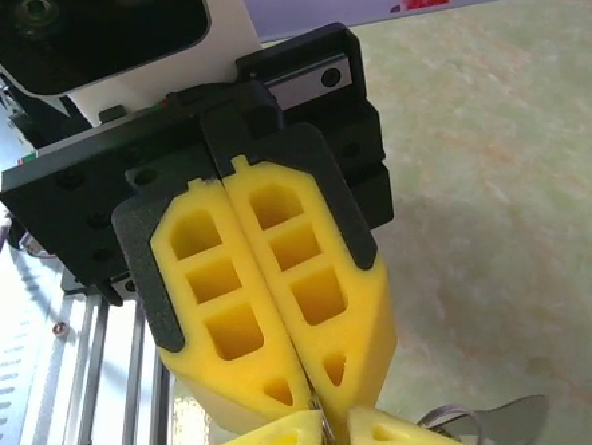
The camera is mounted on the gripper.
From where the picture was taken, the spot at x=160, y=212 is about 4.7 in away.
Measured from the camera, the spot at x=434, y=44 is 22.6 in away.
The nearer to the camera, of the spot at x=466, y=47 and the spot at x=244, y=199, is the spot at x=244, y=199.
